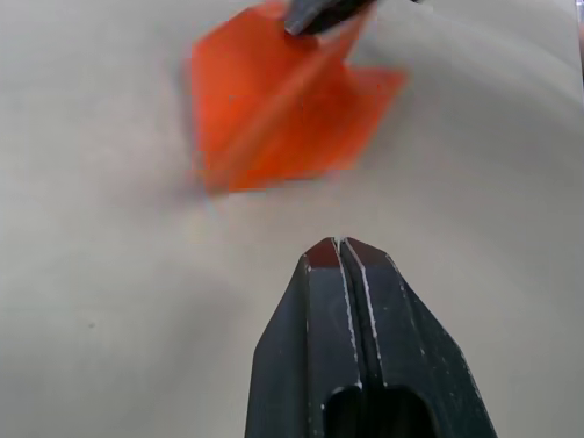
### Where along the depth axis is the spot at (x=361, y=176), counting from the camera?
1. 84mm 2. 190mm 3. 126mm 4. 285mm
2. 190mm

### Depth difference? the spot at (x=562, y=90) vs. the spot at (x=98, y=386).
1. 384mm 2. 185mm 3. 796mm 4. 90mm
2. 185mm

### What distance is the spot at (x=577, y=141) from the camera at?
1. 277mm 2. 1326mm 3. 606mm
1. 277mm

